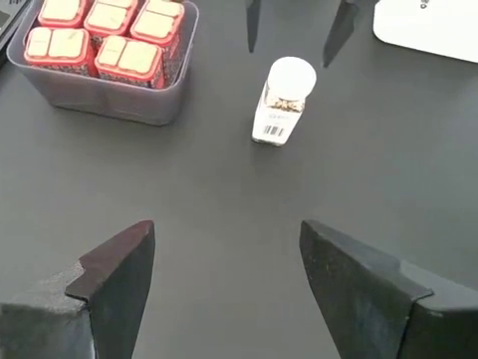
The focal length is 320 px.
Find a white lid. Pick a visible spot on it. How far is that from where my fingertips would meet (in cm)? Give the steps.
Where the fingertips would meet: pixel (225, 239), depth ≈ 11.0 cm
White lid: pixel (291, 80), depth ≈ 31.3 cm
Forward = object depth - fingertip depth = 31.3 - 11.0 = 20.3 cm
Right of the fingertips ≈ 8.3 cm
Down from the fingertips ≈ -11.9 cm
Straight-line distance = √(forward² + right² + down²) = √(20.3² + 8.3² + (-11.9)²) = 25.0 cm
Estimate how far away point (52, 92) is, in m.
0.385
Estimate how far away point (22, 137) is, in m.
0.402
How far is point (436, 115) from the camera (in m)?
0.434
